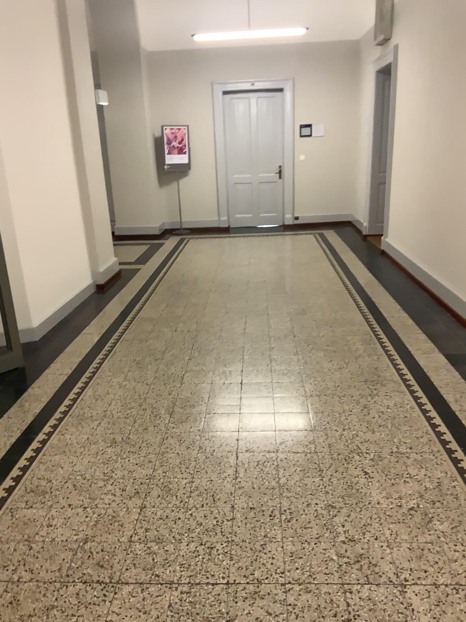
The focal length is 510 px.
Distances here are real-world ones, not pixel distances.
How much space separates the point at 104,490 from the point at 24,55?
3.53 metres

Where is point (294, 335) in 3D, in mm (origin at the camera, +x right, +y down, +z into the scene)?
(492, 248, 4105)

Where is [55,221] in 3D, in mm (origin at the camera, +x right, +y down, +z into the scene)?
(-1631, -768, 4766)

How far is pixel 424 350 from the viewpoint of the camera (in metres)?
3.69

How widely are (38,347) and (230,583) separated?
280cm

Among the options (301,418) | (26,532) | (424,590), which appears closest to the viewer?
(424,590)

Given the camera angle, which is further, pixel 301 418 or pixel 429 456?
pixel 301 418

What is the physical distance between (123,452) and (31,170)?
2.71 meters

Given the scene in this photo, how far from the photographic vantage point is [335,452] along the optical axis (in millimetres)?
2559

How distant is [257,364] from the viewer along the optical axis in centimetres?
360

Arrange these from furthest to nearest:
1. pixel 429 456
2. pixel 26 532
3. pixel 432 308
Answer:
pixel 432 308 > pixel 429 456 > pixel 26 532

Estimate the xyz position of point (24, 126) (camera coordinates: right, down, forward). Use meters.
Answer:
(-1.67, -1.43, 4.14)

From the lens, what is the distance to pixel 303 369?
3500 millimetres

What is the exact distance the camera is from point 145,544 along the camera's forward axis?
201 cm

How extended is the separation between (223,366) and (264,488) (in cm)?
134

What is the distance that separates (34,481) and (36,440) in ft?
1.24

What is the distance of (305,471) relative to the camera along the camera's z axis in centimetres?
242

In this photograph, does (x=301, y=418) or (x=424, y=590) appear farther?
(x=301, y=418)

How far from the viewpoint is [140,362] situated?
3721mm

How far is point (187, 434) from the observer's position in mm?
2773

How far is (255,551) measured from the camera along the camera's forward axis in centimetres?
195

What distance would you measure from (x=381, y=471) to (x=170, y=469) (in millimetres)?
997

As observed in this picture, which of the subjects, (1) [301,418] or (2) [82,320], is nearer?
(1) [301,418]
